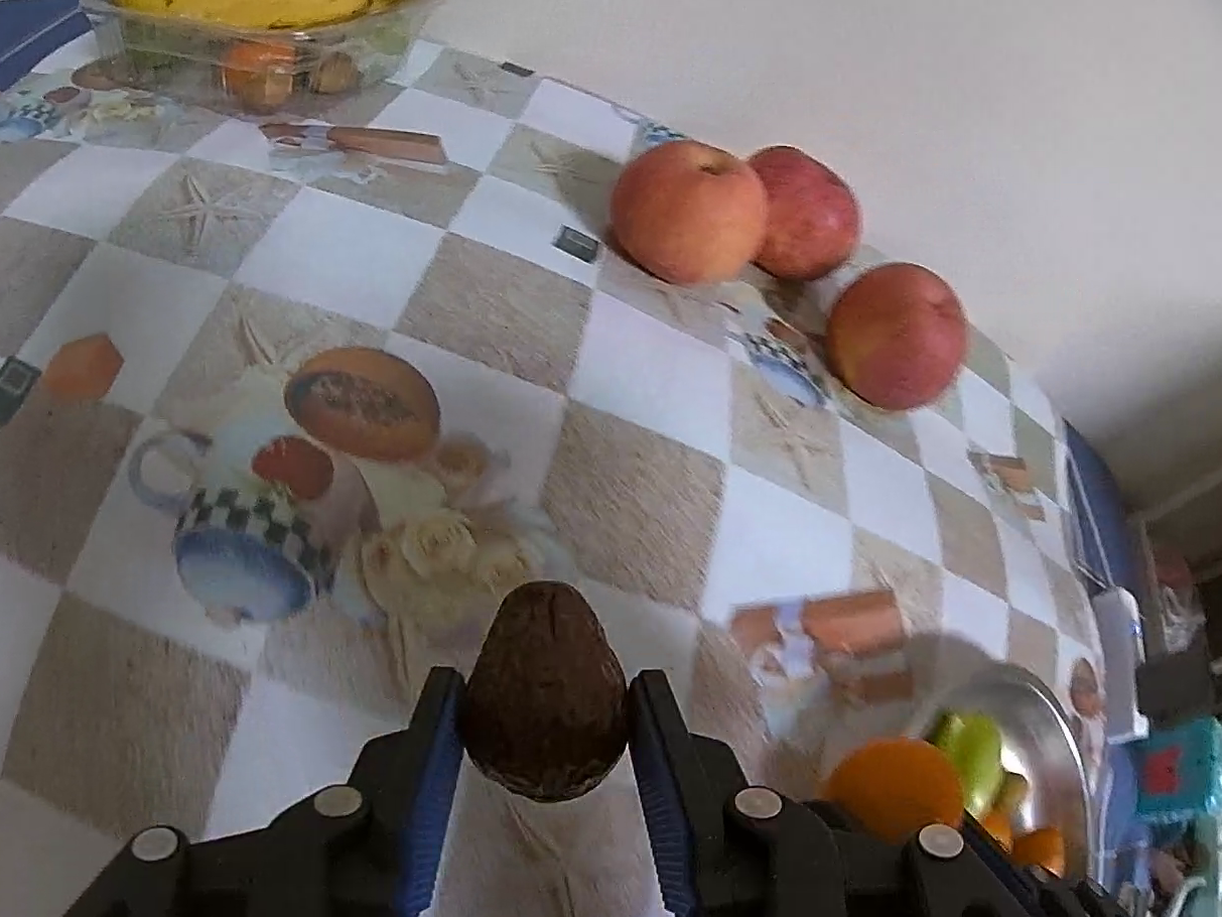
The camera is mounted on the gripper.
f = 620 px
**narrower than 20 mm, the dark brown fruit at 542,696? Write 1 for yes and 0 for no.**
0

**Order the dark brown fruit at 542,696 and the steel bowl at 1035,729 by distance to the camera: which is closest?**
The dark brown fruit.

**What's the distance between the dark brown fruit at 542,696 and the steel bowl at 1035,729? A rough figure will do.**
294 mm.

